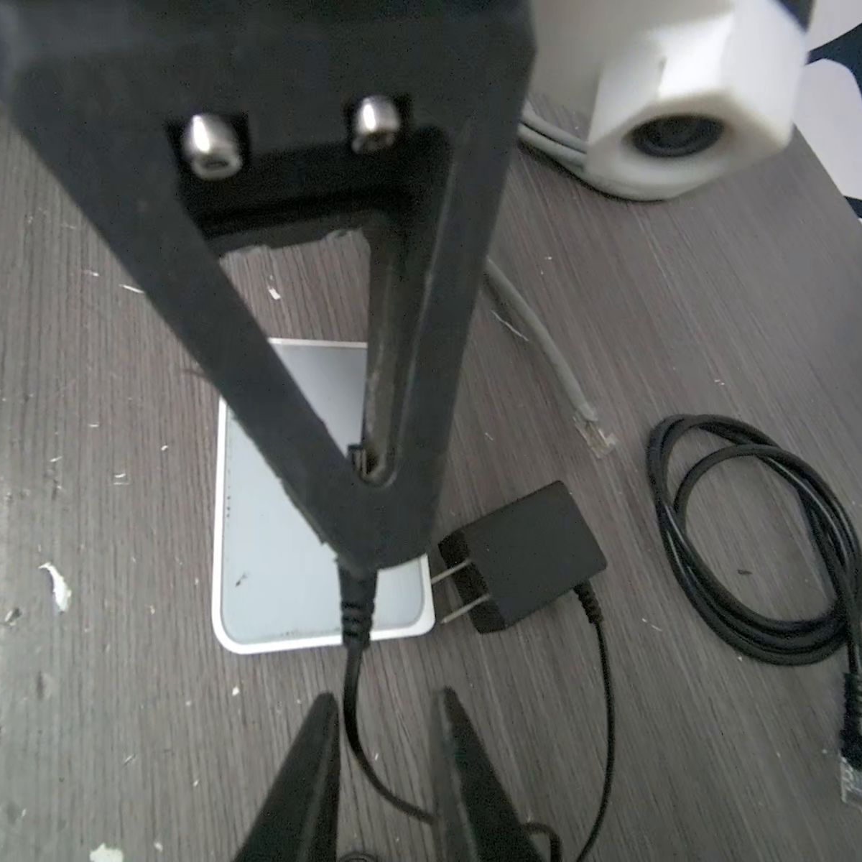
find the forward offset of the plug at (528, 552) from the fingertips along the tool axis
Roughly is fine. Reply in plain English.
The gripper's remaining advance to be level with the plug at (528, 552) is 7cm.

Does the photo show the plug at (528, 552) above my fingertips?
Yes.

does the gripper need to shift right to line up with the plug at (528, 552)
yes

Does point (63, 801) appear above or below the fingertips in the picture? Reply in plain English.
In the picture, point (63, 801) is below the fingertips.

